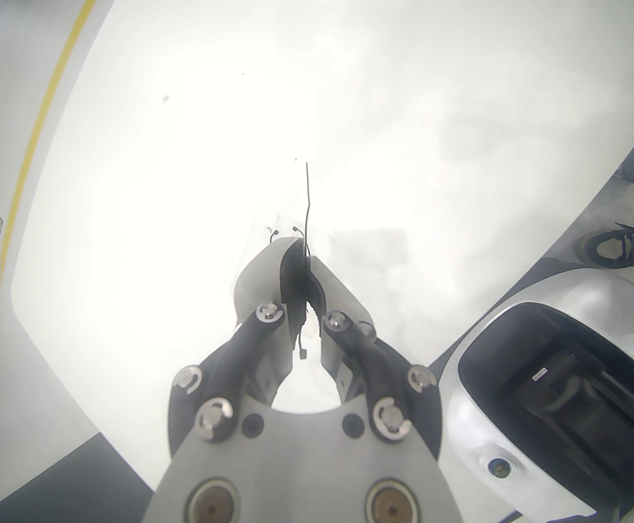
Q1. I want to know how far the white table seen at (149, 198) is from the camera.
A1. around 29.5 cm

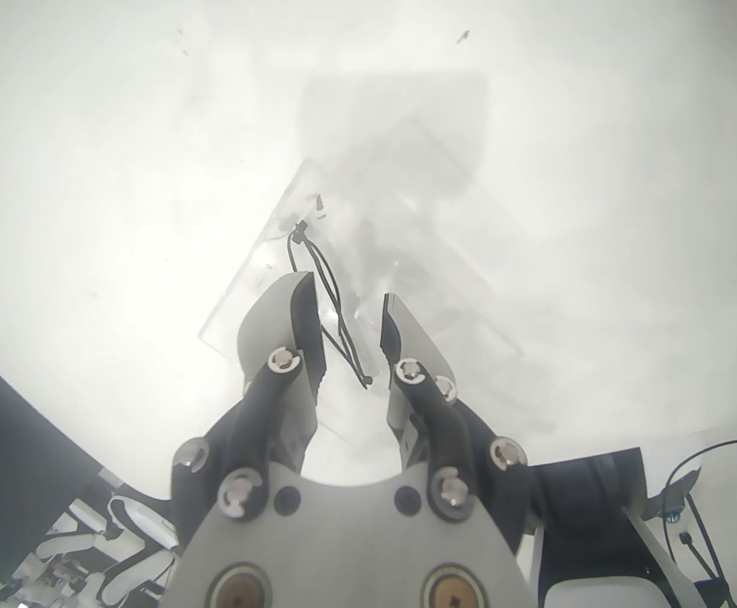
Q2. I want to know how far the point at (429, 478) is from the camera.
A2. around 6.3 cm

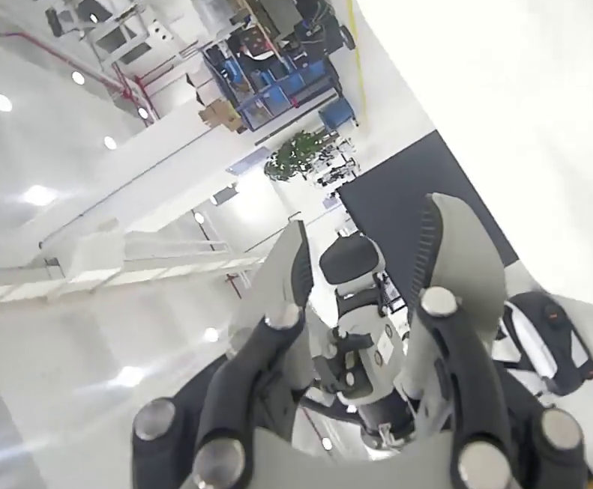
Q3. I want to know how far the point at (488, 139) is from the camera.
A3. around 41.0 cm

